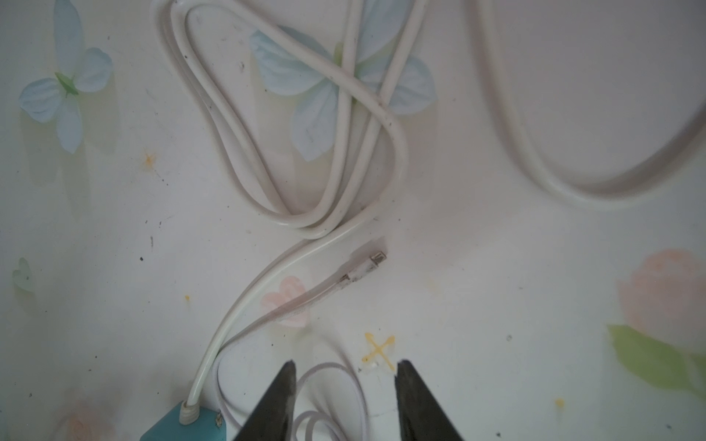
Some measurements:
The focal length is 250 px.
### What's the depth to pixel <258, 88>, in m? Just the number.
0.159

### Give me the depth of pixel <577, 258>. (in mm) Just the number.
121

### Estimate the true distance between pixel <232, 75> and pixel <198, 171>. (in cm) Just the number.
6.6

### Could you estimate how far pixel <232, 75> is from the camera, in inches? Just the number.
6.4

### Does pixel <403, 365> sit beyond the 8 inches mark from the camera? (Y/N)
N

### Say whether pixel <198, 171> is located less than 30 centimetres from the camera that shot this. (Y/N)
Y

